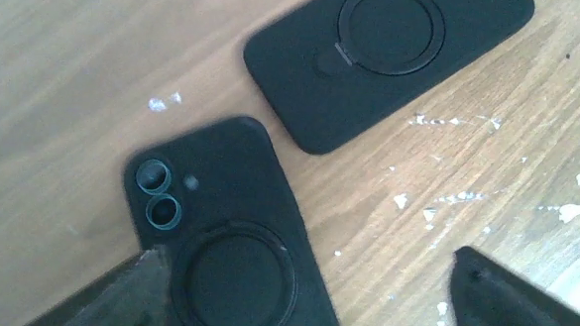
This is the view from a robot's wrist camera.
> How far away from the viewer does the matte black phone case seen at <387, 35> sit? Answer in cm. No need to be exact. Digits only.
20
> Where do I need to move, side to side and up and down, to be pointing at the matte black phone case seen at <387, 35>? Answer in cm. No need to be exact. Digits only. Use signs: + is right and down.
(4, -3)
